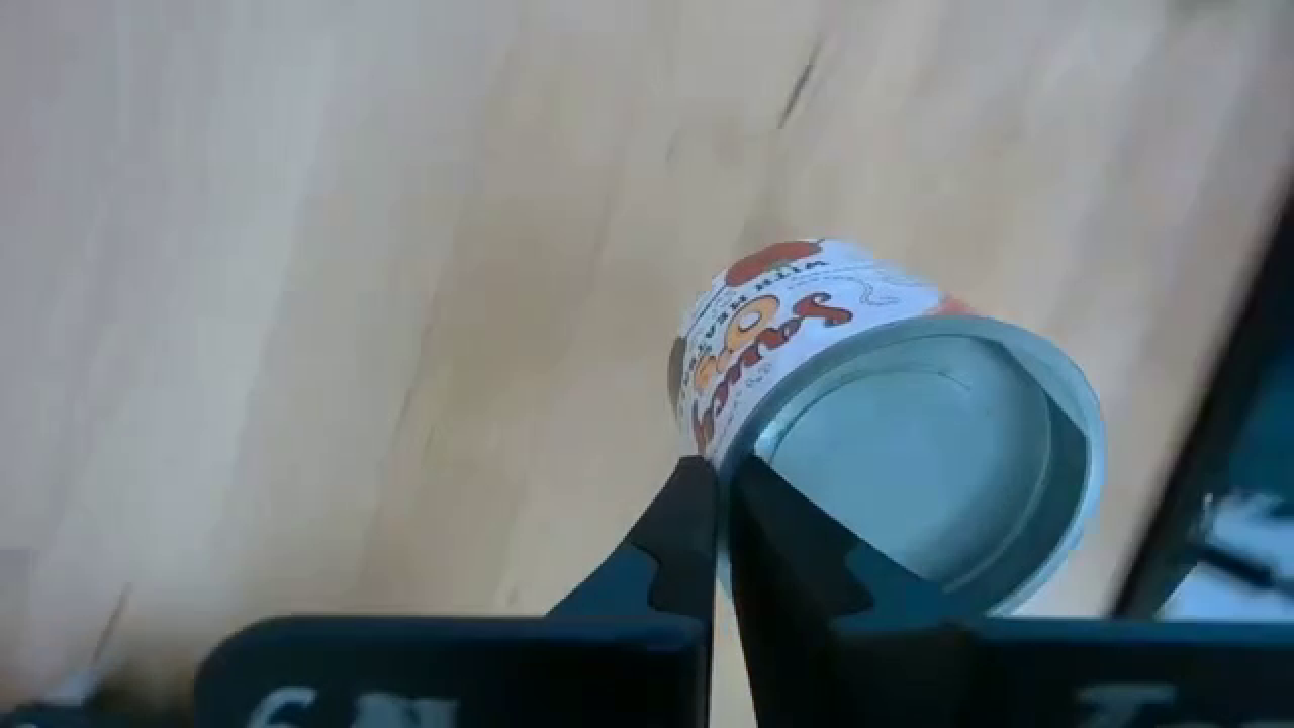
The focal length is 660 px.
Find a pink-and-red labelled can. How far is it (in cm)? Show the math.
Pixel: (914, 407)
Edges: (691, 313), (1088, 514)
Apparent size = sqrt((1088 - 691)**2 + (514 - 313)**2) = 445 px
True size ~ 8.2 cm
Distance from the camera = focal length * true size / apparent size = 660 * 8.2 / 445 = 12.2 cm
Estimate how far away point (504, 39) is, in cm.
21.6
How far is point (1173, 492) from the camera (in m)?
0.312
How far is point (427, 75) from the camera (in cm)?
21.3
